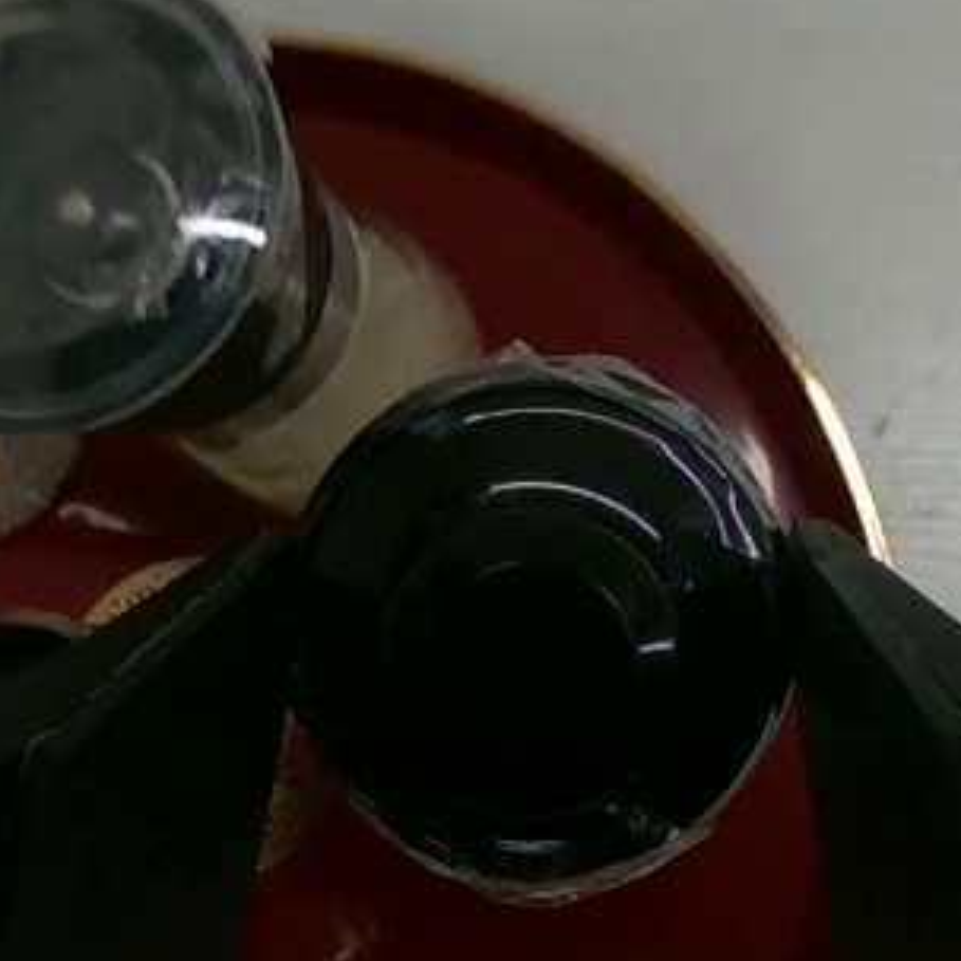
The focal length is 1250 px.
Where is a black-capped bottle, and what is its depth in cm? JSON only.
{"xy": [537, 623], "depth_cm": 13.1}
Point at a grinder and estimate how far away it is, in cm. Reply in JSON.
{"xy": [61, 191], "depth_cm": 15.1}
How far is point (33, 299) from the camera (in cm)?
14.9
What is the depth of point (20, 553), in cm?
28.6
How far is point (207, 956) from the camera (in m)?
0.111
